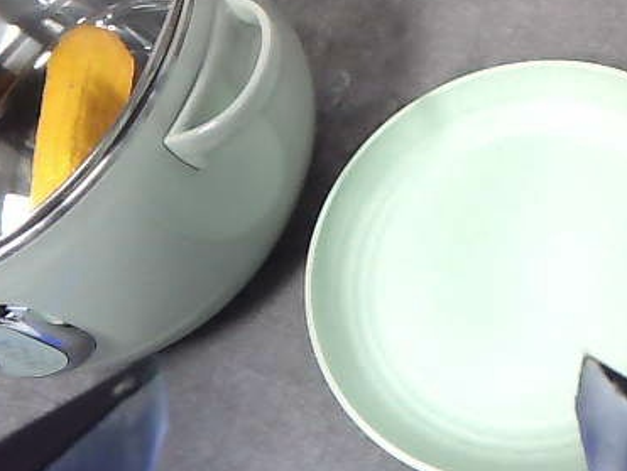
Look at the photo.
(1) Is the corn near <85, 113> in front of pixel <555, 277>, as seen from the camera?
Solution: Nope
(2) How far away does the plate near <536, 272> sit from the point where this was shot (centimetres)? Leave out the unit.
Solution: 34.6
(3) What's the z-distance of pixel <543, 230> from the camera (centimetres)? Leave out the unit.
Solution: 35.3
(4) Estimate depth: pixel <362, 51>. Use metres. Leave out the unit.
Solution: 0.454
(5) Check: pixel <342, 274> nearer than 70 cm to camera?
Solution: Yep
